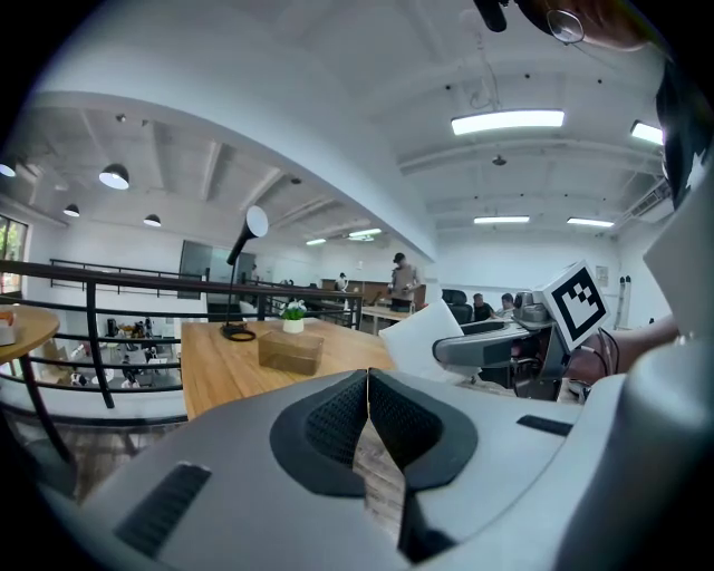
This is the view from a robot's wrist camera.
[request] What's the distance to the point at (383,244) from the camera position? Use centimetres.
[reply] approx. 566 cm
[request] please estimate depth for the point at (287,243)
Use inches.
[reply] approx. 237 in
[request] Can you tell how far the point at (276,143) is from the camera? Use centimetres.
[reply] approx. 114 cm
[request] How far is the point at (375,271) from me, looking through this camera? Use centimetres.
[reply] approx. 566 cm
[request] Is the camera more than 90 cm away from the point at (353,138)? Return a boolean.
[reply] true
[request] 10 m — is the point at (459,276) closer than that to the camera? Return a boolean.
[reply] true
